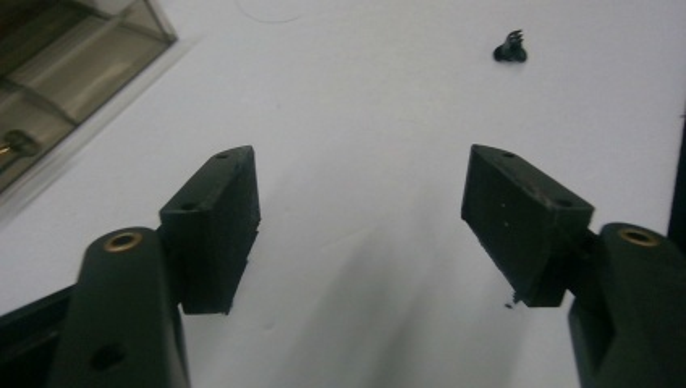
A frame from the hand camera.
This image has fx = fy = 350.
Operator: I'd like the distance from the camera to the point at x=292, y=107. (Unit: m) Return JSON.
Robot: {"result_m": 0.179}
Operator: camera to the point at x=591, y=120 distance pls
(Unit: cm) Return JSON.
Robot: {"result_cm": 15.9}
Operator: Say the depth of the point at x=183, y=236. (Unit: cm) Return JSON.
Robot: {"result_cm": 7.5}
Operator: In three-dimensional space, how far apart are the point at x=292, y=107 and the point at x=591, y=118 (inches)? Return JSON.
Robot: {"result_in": 5.6}
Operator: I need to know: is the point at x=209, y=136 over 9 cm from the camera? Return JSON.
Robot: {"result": true}
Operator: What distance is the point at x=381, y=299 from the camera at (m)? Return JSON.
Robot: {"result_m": 0.128}
